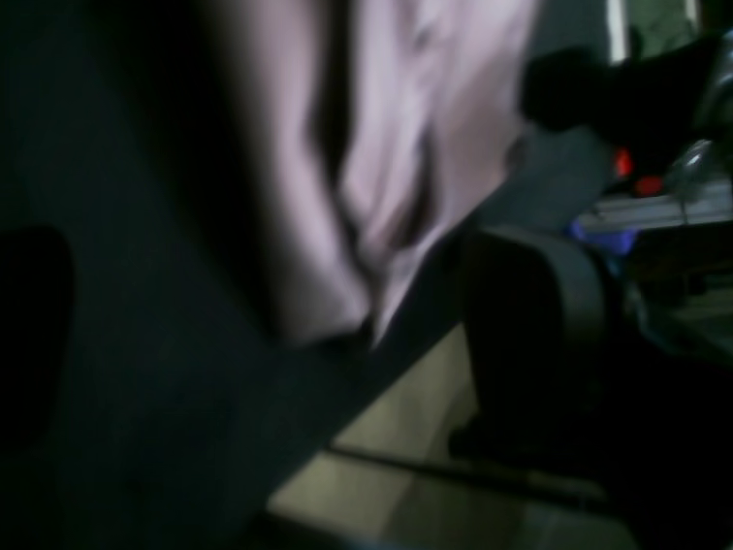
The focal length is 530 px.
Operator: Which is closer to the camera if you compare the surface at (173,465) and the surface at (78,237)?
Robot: the surface at (78,237)
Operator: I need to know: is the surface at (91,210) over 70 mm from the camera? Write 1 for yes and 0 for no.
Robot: 1
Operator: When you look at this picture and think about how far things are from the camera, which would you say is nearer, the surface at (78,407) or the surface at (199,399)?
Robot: the surface at (78,407)
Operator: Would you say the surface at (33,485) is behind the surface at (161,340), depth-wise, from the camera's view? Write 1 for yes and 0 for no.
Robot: 0
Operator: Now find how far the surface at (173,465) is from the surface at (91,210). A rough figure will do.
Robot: 82 mm
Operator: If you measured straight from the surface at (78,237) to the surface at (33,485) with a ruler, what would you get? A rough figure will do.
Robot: 66 mm
